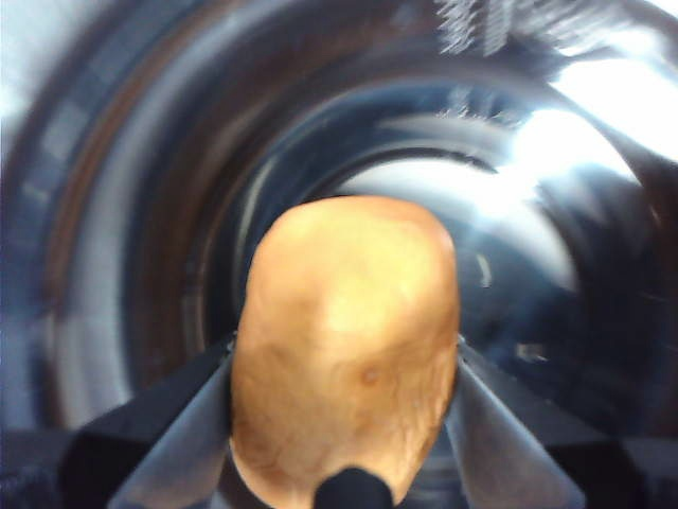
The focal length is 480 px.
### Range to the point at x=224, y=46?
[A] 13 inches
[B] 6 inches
B

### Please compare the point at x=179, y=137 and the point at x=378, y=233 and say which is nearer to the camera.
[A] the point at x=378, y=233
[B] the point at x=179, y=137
A

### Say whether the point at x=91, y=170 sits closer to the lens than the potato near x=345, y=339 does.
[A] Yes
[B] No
B

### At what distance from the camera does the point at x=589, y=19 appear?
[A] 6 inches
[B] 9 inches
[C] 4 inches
A

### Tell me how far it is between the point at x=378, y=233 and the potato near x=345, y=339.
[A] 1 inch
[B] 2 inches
A

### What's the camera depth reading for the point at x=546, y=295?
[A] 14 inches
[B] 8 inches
B

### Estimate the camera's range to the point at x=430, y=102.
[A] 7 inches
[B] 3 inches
A

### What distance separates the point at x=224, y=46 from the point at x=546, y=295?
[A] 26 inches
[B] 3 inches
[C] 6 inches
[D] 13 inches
C

